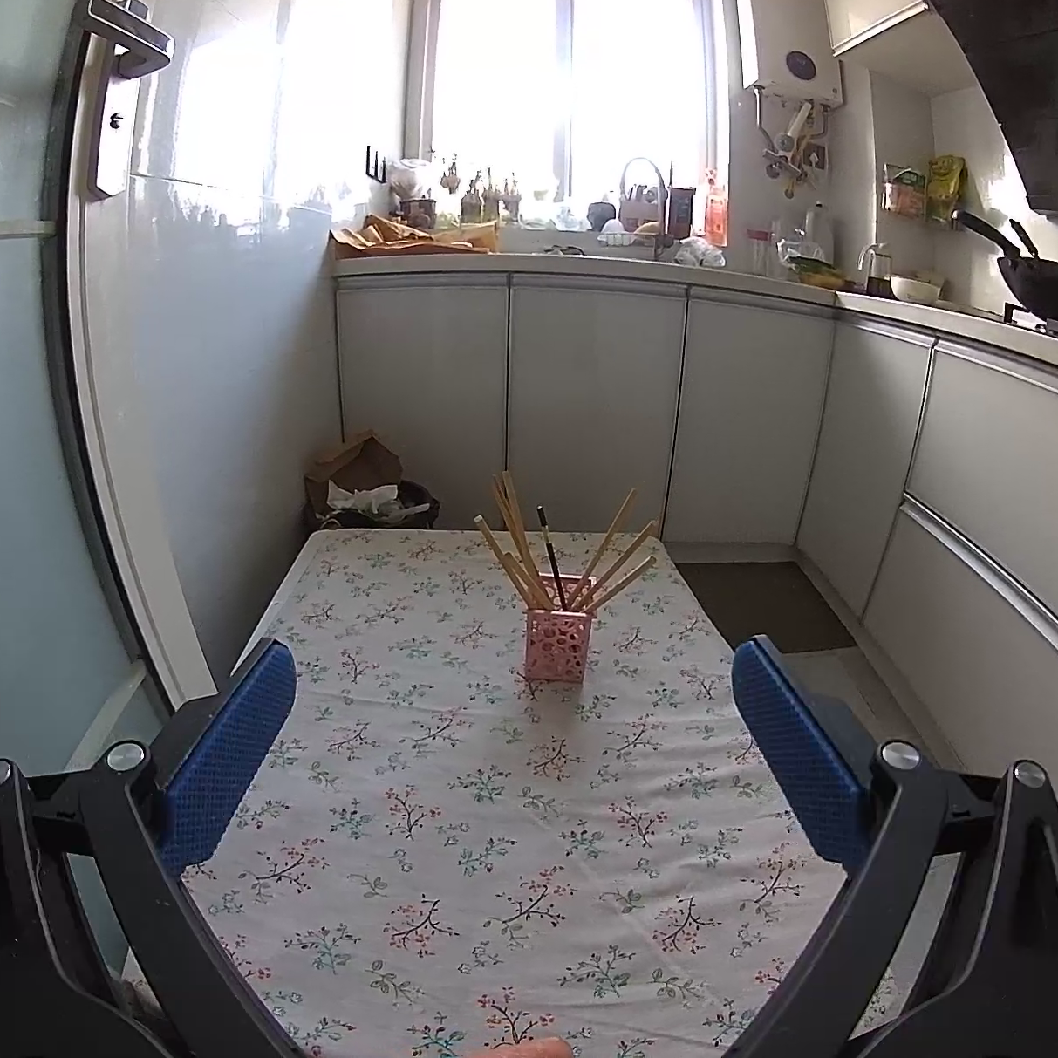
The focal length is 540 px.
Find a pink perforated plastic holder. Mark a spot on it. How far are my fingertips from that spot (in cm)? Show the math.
Where the fingertips would meet: pixel (516, 636), depth ≈ 13.1 cm
Pink perforated plastic holder: pixel (558, 638), depth ≈ 56.0 cm
Forward = object depth - fingertip depth = 56.0 - 13.1 = 42.9 cm
Right of the fingertips ≈ 4.5 cm
Down from the fingertips ≈ 11.8 cm
Total distance = √(forward² + right² + down²) = √(42.9² + 4.5² + 11.8²) = 44.7 cm
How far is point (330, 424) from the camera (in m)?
1.169
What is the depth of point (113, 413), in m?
0.327
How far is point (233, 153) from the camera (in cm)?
59.7
